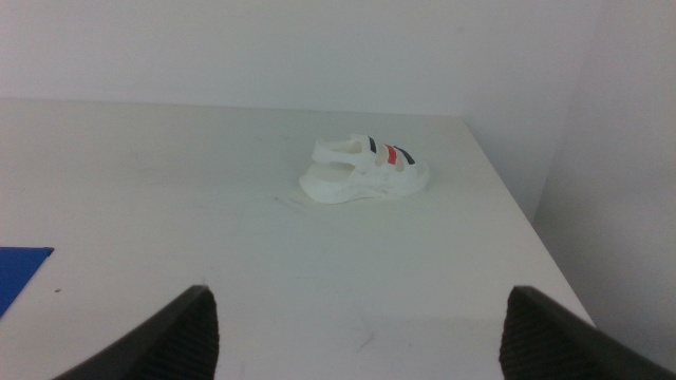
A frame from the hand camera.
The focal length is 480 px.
[request] Point to the table, then give the depth in cm.
[reply] (158, 190), 45.4 centimeters
[request] Give the pixel coordinates of a shoe.
[reply] (363, 172)
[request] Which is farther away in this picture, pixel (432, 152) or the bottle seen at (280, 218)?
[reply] I can't find the bottle in this picture.
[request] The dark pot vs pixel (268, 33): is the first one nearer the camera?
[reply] I'd need a view that shows the dark pot, and this one doesn't.
